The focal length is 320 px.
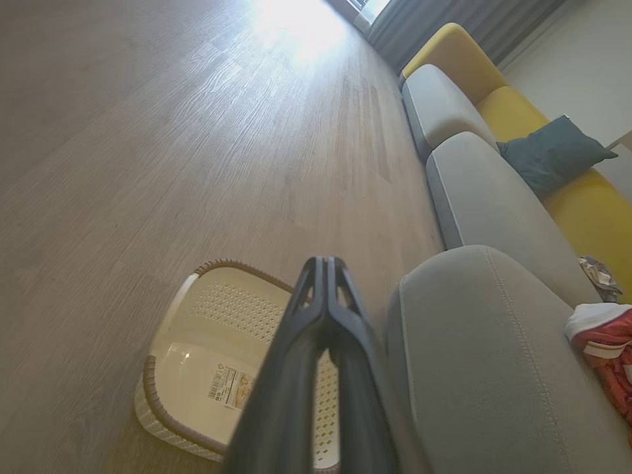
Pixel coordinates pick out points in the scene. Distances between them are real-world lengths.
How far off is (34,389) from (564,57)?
3462 mm

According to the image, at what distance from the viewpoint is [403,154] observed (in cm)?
174.0

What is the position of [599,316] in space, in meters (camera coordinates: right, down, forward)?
(0.487, 0.138, 0.518)

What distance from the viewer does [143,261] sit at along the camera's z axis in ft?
1.82

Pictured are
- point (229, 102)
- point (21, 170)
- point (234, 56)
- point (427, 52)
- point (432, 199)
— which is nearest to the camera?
point (21, 170)

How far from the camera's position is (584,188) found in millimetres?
1491

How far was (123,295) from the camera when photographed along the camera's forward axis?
508 millimetres

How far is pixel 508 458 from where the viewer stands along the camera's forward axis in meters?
0.42

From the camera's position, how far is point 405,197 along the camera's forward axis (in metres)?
1.41

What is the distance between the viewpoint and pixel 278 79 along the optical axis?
1.29 metres

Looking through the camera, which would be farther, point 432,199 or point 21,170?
point 432,199

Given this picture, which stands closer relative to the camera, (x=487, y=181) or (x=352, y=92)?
(x=487, y=181)

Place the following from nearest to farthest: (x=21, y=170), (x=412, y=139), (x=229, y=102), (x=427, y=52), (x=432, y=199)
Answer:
(x=21, y=170), (x=229, y=102), (x=432, y=199), (x=412, y=139), (x=427, y=52)

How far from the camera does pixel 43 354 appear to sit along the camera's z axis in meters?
0.41

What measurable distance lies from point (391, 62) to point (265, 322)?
3350 millimetres

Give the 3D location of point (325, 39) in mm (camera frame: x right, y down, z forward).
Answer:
(61, -1315, 2085)

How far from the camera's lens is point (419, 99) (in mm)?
2146

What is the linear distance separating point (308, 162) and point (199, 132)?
0.37 meters

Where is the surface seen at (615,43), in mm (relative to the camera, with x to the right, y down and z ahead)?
(2111, -1365, 2016)

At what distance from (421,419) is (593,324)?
33.7cm

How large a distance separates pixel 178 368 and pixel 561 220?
1.75 m

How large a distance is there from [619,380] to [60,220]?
0.94 m

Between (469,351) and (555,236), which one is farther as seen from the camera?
(555,236)
